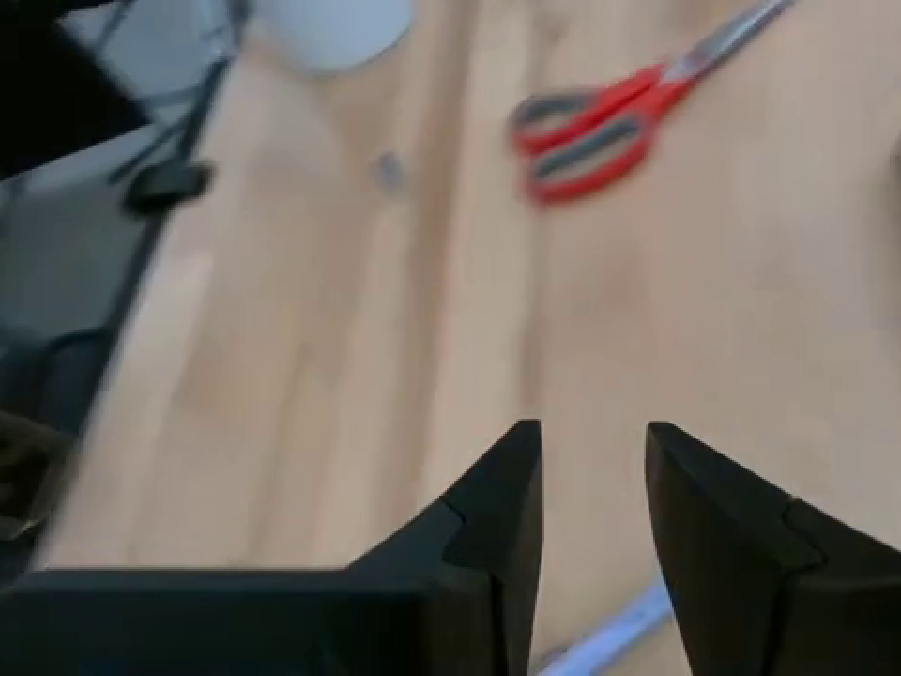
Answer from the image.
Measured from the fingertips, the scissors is 24 cm away.
